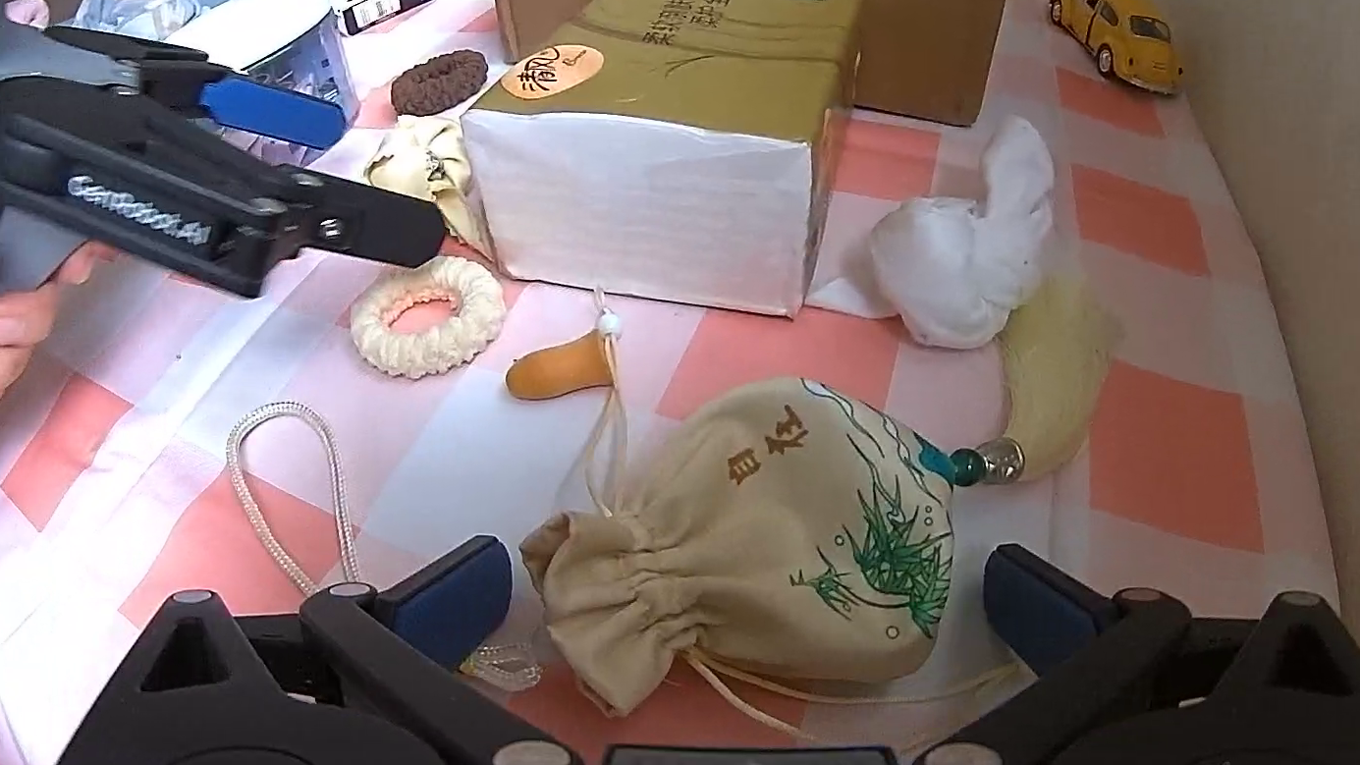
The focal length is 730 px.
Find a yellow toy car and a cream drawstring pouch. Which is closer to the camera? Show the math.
Yellow toy car: at (1120, 27), depth ≈ 32.9 cm
Cream drawstring pouch: at (783, 537), depth ≈ 12.3 cm
Depths: 12.3 < 32.9
Closer to the camera: cream drawstring pouch
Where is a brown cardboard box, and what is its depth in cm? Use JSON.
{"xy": [930, 31], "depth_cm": 25.8}
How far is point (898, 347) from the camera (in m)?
0.202
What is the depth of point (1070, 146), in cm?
28.6
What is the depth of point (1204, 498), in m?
0.167
